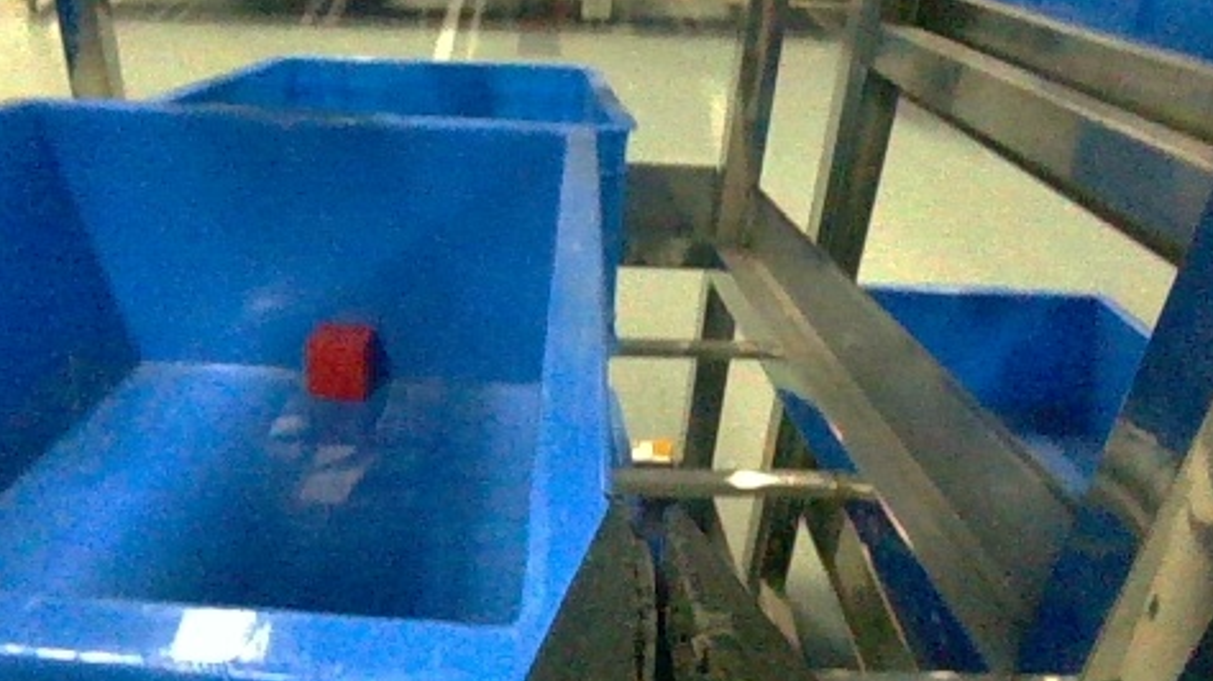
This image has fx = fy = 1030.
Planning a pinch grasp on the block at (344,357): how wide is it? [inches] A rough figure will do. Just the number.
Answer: 2
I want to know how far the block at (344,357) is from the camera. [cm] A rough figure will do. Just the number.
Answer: 63
